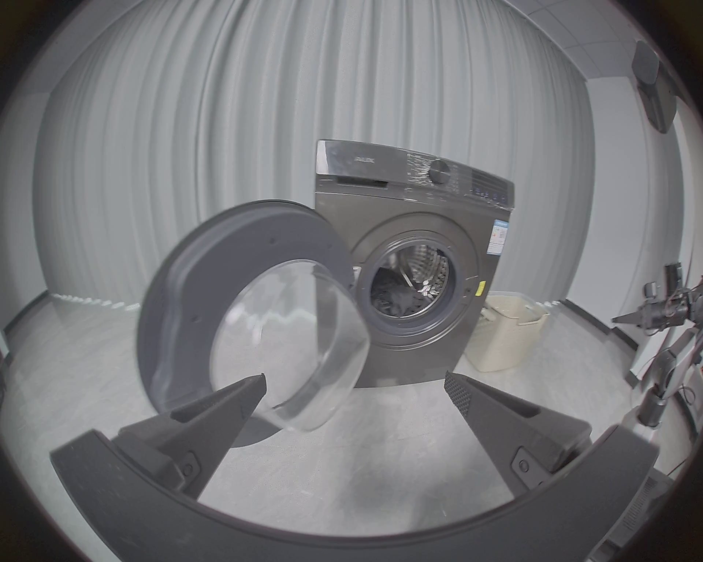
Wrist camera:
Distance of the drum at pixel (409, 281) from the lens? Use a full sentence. In this image, the depth of the drum at pixel (409, 281) is roughly 77.0cm.
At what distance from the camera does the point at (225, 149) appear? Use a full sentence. The distance from the camera to the point at (225, 149) is 71.1cm.
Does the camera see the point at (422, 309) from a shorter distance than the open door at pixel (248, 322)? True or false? False
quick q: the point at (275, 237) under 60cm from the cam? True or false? True
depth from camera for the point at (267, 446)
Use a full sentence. The point at (267, 446) sits 46.1cm from the camera.
